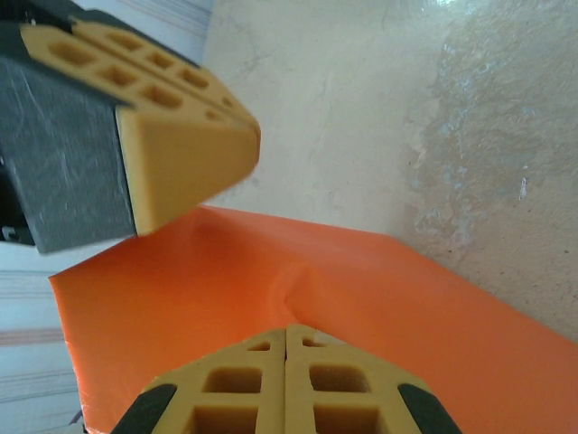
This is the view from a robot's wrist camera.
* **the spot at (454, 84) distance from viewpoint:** 236 millimetres
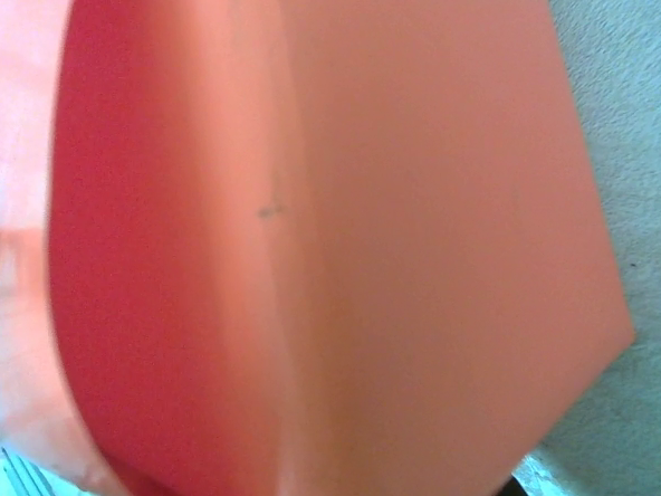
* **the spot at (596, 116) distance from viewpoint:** 77 millimetres
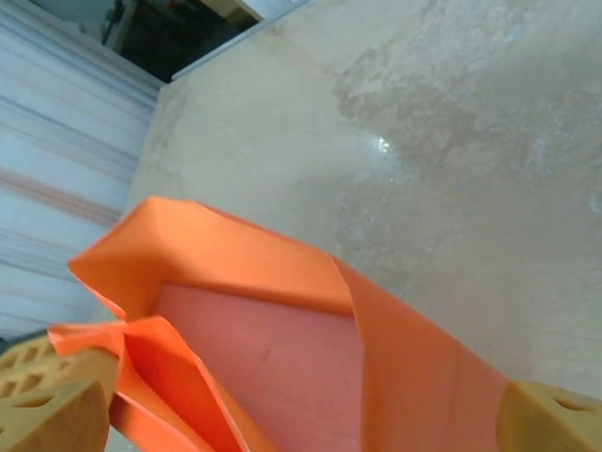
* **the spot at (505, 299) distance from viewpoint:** 277 millimetres
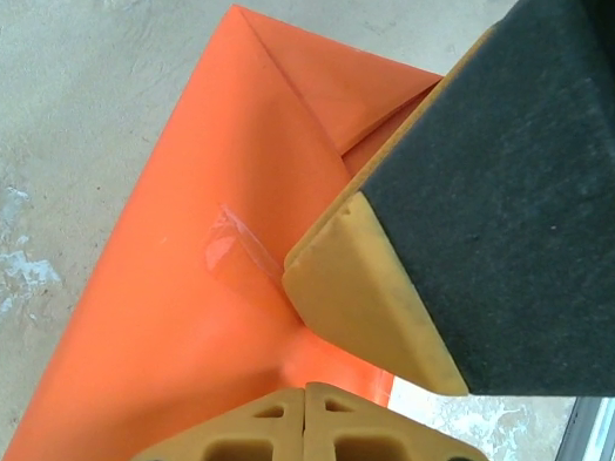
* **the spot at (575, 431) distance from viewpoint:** 285 millimetres
